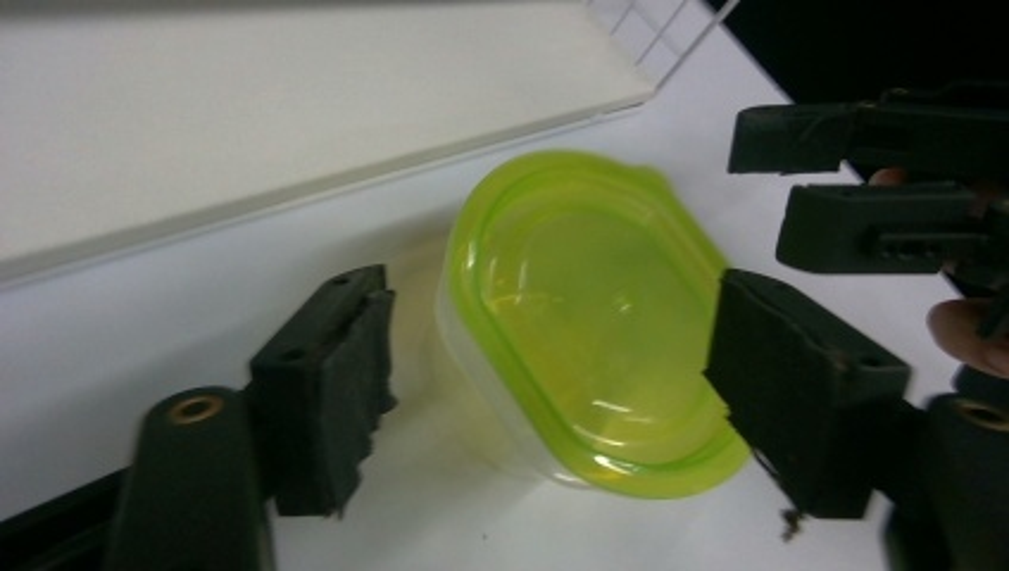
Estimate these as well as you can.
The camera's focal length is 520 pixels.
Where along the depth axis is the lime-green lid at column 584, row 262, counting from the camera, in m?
around 0.148 m
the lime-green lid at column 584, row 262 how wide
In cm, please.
around 10.0 cm
